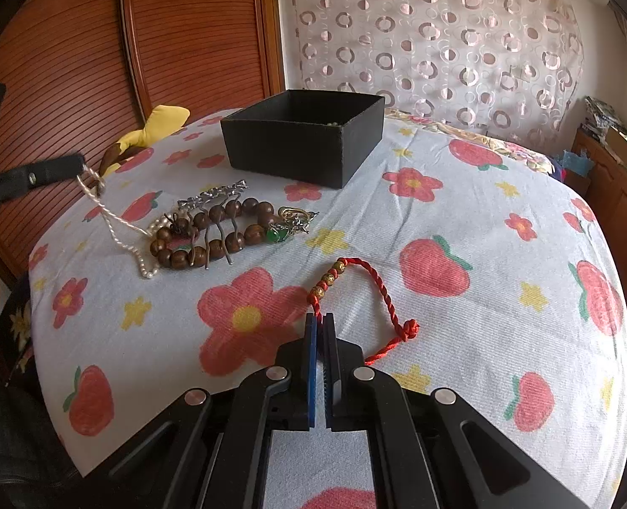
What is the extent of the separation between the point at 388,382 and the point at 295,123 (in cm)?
18.7

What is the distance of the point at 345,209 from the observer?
196 millimetres

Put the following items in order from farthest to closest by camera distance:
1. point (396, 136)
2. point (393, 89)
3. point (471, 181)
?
point (393, 89) > point (396, 136) > point (471, 181)

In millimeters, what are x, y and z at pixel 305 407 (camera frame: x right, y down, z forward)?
(-3, 46, 68)

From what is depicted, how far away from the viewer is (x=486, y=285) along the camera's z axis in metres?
0.14

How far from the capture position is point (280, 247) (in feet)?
0.56

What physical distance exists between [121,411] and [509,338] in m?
0.22

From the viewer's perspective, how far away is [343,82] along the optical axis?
1.80 meters

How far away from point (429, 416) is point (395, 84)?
7.080ft

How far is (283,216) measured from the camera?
0.18 m

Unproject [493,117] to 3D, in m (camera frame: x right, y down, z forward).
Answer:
(1.328, -1.032, 1.388)

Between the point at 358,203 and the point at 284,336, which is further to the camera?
the point at 358,203

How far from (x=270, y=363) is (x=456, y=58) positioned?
6.901ft

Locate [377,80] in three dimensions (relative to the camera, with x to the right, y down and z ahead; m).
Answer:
(0.490, -1.372, 1.663)

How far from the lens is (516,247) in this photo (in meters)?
0.16

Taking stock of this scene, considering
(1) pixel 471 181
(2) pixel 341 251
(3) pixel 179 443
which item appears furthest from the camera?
(1) pixel 471 181

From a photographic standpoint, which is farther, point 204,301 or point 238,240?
point 238,240

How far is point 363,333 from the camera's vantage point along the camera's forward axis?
0.13 metres

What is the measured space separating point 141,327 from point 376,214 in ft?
0.60

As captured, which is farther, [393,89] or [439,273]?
[393,89]

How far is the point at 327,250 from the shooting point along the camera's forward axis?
167mm

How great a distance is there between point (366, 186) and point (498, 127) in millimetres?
2016

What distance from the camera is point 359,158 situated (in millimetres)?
229
